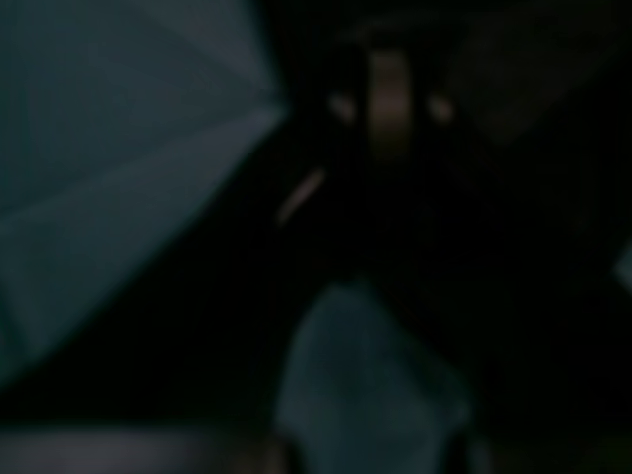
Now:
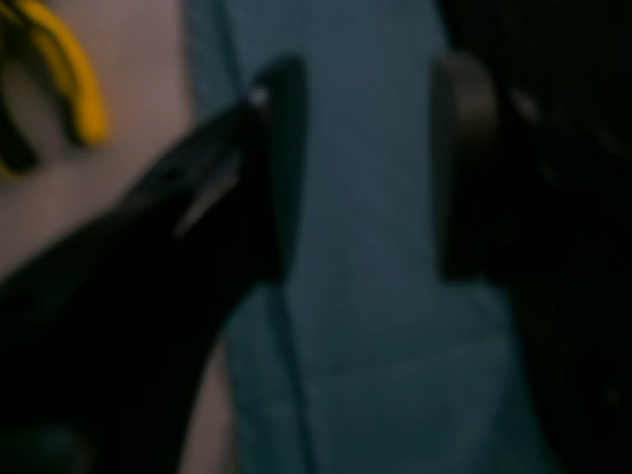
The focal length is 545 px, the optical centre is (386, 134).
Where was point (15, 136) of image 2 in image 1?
out of view
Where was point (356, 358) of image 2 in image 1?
[52, 176]
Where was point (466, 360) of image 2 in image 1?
[211, 151]
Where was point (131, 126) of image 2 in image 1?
out of view
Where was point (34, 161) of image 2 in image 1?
out of view
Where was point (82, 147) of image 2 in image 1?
out of view
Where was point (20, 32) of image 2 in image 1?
out of view
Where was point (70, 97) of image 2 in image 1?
out of view
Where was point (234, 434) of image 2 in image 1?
out of view
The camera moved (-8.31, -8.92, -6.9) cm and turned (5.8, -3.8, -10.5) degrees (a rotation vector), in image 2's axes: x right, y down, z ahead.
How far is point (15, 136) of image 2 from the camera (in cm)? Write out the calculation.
In image 1: out of view, so can't triangulate
Depth by eye ≈ 25.0 cm
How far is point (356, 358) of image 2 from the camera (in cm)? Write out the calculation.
In image 1: (52, 176)
Lens distortion: small
Corrected for the turn = (52, 176) rotated by (-5.8, 3.8, 10.5) degrees = (91, 172)
Parallax in x = 91 − 356 = -265 px
Pixels from centre = 91 − 386 = -295 px
Depth = (focal length × move right − pixels from centre × move ahead) ÷ parallax = (545 × (-8.31) − (-295) × (-6.9)) ÷ (-265) = (-4528.95 − 2035.5) ÷ (-265) = -6564.45 ÷ (-265) = 24.8 cm
